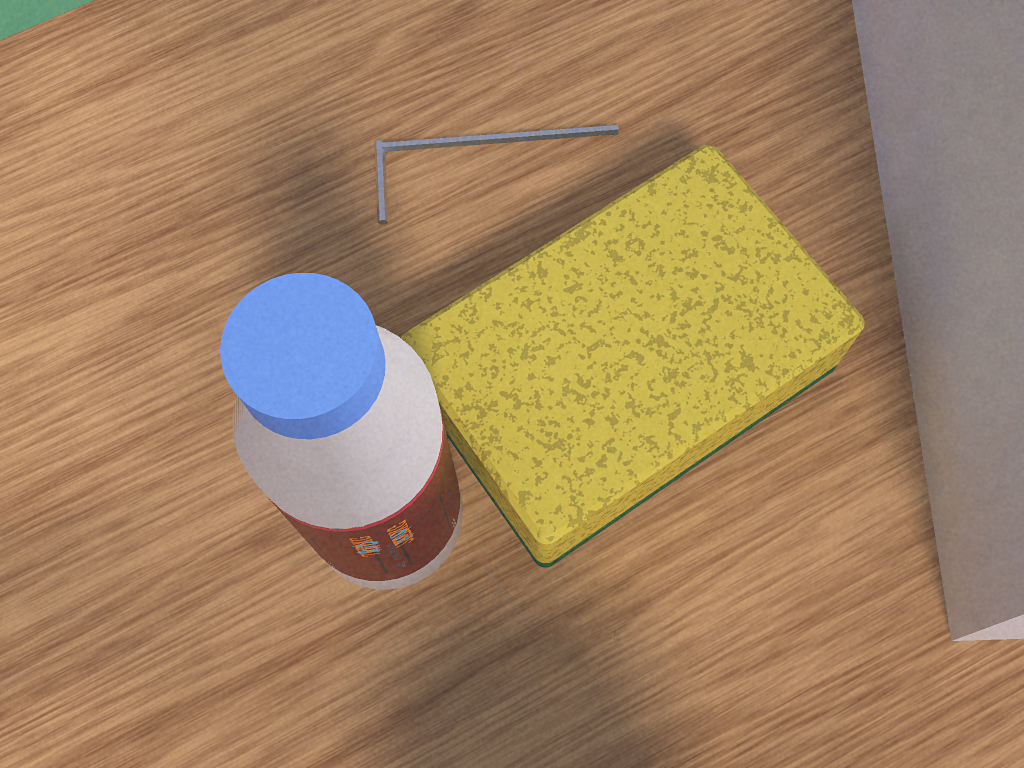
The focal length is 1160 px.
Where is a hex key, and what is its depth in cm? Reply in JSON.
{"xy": [467, 141], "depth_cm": 39.2}
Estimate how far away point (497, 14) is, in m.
0.41
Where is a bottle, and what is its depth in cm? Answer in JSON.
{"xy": [342, 430], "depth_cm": 22.8}
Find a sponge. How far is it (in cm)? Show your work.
Pixel: (630, 351)
Edge pixels: (558, 236), (709, 455)
Size in pixels = sqrt((709 - 558)^2 + (455 - 236)^2) = 266 px
Real size ≈ 7.8 cm
Distance from the camera = focal length * real size / size in pixels = 1160 * 7.8 / 266 = 34.0 cm
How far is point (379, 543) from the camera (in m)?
0.29
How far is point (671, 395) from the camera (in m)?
0.32
